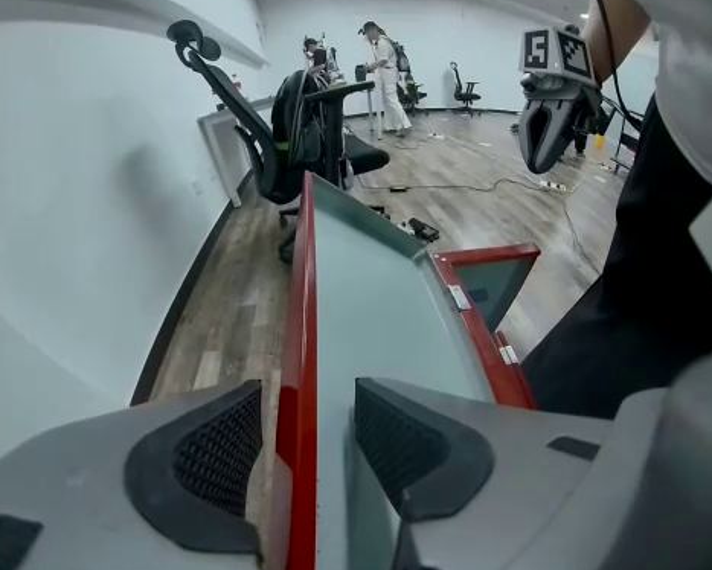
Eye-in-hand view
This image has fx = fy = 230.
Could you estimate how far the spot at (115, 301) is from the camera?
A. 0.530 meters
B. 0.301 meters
A
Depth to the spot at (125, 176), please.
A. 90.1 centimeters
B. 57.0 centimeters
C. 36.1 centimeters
B
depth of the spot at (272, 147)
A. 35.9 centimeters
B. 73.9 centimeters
B
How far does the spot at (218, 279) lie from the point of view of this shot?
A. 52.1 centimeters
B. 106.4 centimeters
B
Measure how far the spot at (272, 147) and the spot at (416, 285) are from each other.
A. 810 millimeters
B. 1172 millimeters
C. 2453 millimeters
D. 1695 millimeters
A
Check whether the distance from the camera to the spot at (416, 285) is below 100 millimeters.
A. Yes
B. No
B
